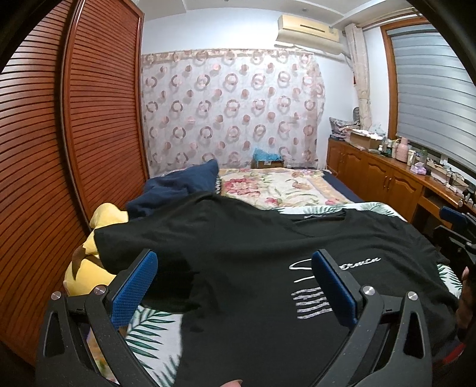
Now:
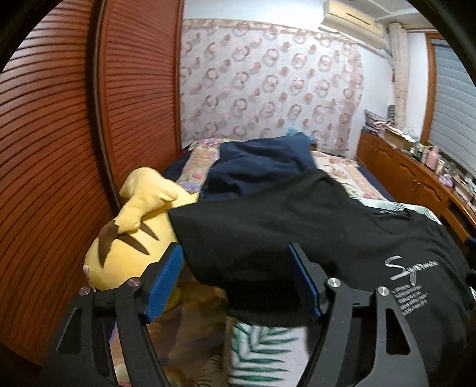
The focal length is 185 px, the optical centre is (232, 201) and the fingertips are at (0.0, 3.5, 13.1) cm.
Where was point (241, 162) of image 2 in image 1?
[148, 194]
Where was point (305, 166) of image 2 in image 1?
[193, 190]
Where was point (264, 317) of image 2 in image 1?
[157, 302]
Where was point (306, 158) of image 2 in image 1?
[198, 184]
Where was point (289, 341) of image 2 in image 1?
[168, 322]
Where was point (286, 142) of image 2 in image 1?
[187, 172]
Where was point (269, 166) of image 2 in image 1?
[166, 194]
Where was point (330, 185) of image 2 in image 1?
[217, 202]
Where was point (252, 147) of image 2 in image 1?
[163, 181]
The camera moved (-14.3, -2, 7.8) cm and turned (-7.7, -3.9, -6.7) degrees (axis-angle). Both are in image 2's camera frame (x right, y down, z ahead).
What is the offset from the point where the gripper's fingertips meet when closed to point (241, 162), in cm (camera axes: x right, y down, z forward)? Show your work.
In image 1: (148, 194)
Lens distortion: too large to triangulate
Estimated depth ≈ 25.4 cm
Right of the camera = (x − centre x) × depth ÷ focal length = (241 − 232) × 25.4 ÷ 185 = 1.2 cm
Down from the camera = (y − centre y) × depth ÷ focal length = (162 − 201) × 25.4 ÷ 185 = -5.4 cm
Offset = (right, down, depth) − fingertips = (1.2, -5.4, 25.4) − (0.0, 3.5, 13.1) = (1.2, -8.9, 12.3) cm
Between the fingers? no
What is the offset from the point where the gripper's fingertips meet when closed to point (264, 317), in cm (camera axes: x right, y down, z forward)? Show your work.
In image 1: (157, 302)
Lens distortion: too large to triangulate
Estimated depth ≈ 15.8 cm
Right of the camera ≈ 3.2 cm
Down from the camera ≈ 11.7 cm
Offset = (right, down, depth) − fingertips = (3.2, 11.7, 15.8) − (0.0, 3.5, 13.1) = (3.2, 8.2, 2.7) cm
Between the fingers? no
